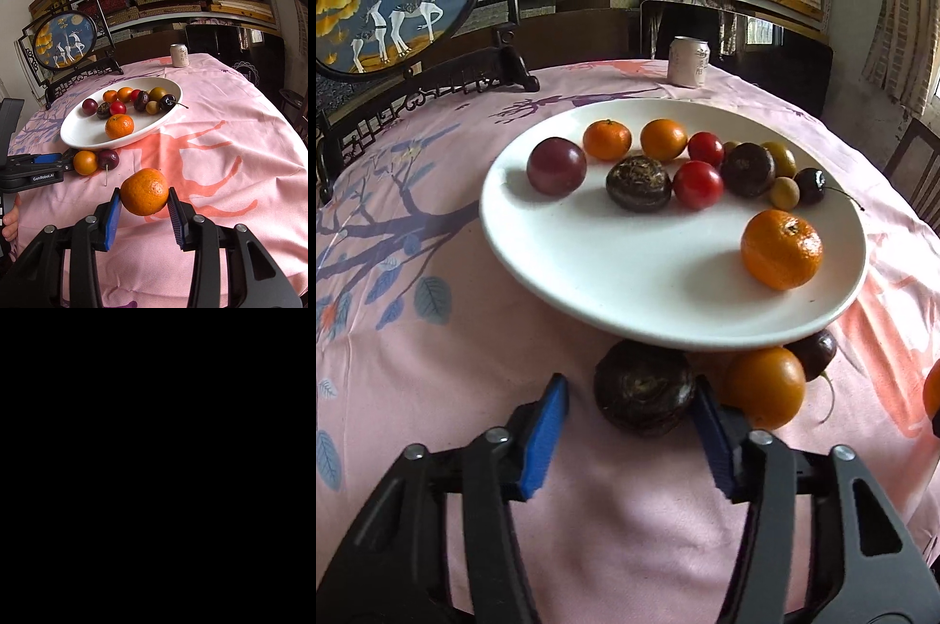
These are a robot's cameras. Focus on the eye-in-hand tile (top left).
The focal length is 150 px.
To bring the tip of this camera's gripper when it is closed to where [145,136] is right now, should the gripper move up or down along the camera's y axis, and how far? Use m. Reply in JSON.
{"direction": "up", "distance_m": 0.062}

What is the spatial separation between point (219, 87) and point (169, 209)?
312mm

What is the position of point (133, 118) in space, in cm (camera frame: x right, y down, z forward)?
(-3.9, -6.8, 26.8)

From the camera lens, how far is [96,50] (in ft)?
3.45

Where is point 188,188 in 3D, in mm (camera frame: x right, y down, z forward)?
(38, 39, 157)

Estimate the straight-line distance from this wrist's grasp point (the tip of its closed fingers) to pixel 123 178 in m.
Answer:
0.07

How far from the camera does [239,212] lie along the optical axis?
0.12 m

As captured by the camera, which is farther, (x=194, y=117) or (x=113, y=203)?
(x=194, y=117)

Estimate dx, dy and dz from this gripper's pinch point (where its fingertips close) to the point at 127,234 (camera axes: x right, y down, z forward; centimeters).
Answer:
(-2.0, 4.5, 0.1)

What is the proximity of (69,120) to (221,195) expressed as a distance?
0.32 meters

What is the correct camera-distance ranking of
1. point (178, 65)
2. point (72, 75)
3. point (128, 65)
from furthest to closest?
point (128, 65) > point (72, 75) > point (178, 65)

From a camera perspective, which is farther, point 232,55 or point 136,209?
point 232,55

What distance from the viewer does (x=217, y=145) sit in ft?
0.62

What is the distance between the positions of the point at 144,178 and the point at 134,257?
7.9 centimetres

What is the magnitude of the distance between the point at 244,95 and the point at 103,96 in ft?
1.06

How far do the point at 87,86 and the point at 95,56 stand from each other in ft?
2.82

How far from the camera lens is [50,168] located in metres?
0.14

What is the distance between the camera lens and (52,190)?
0.628 ft

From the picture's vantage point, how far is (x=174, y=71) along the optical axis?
43.7cm

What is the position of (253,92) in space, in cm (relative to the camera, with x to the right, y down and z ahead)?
(22.8, -13.9, 25.4)

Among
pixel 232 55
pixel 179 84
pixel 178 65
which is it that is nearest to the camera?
pixel 179 84

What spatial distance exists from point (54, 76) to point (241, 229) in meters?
1.84

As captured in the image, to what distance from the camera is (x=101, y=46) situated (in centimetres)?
104.5

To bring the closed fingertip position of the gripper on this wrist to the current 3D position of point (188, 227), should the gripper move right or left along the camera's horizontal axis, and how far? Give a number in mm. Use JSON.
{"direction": "right", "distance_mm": 26}

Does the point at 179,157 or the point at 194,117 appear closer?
the point at 179,157

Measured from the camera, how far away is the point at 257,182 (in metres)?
0.14

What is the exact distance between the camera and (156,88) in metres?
0.26
